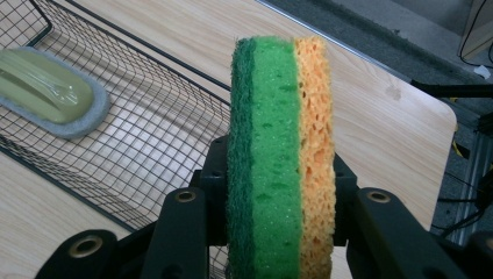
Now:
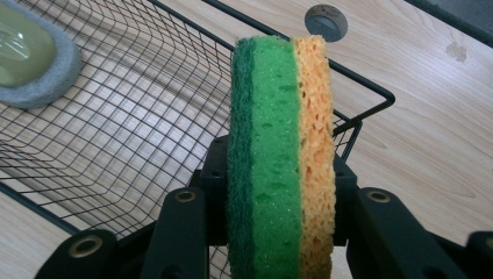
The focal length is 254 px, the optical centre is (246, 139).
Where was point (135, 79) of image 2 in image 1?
[149, 116]
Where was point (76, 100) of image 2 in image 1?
[105, 132]
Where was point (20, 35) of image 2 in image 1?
[70, 87]
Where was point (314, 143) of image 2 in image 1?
moved
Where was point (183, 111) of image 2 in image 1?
[185, 139]
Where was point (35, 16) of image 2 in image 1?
[78, 71]
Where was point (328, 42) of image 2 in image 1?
hidden
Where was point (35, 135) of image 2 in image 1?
[76, 159]
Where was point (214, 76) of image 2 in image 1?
[209, 113]
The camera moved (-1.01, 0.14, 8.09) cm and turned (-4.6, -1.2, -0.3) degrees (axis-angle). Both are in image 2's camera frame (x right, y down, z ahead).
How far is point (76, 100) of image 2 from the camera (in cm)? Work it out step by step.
In image 1: (105, 132)
Lens distortion: small
With the camera's turn undone = (105, 132) rotated by (4.6, 1.2, 0.3) degrees = (111, 111)
Shift in x = 111 - 76 = 35 px
Pixels from centre = 111 - 246 = -135 px
Depth = (focal length * move right - pixels from centre * move ahead) / shift = (254 * (-1.01) - (-135) * 8.09) / 35 = (-256.54 - (-1092.15)) / 35 = 835.61 / 35 = 23.9 cm
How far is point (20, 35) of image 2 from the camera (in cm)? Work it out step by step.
In image 1: (70, 87)
Lens distortion: small
With the camera's turn undone = (70, 87) rotated by (4.6, 1.2, 0.3) degrees = (75, 65)
Shift in x = 75 - 20 = 55 px
Pixels from centre = 75 - 246 = -171 px
Depth = (focal length * move right - pixels from centre * move ahead) / shift = (254 * (-1.01) - (-171) * 8.09) / 55 = (-256.54 - (-1383.39)) / 55 = 1126.85 / 55 = 20.5 cm
